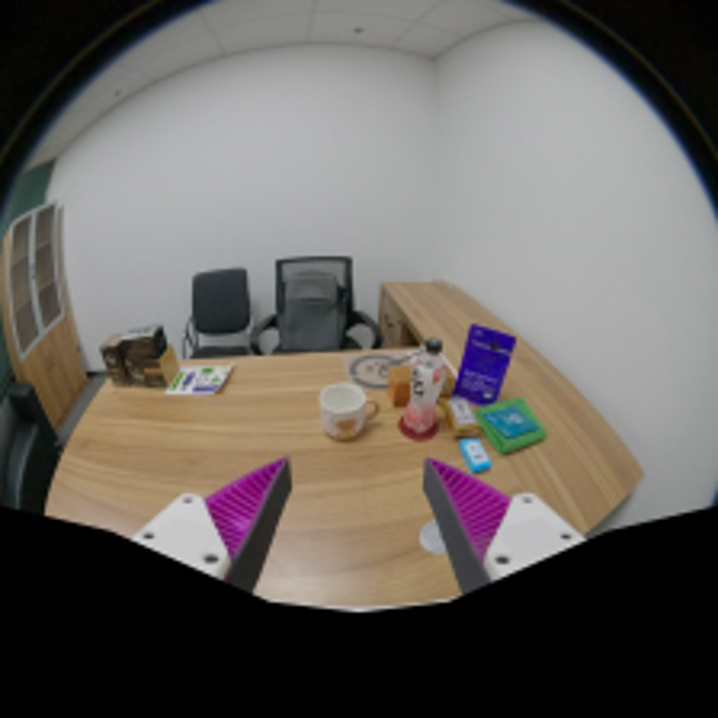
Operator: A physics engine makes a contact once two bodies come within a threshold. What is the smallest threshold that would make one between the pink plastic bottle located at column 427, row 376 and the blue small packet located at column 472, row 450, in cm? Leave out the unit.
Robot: 6.3
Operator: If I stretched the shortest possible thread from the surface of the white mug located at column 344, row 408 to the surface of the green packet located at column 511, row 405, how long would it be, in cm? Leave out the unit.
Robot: 22.9
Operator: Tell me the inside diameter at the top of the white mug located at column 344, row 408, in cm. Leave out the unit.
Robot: 8.2
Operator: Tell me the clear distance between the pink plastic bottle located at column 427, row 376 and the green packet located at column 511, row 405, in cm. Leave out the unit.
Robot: 11.8
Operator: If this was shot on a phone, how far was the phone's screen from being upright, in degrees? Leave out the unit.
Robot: 32
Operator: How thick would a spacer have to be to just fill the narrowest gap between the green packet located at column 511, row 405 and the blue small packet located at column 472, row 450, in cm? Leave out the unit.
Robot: 3.9
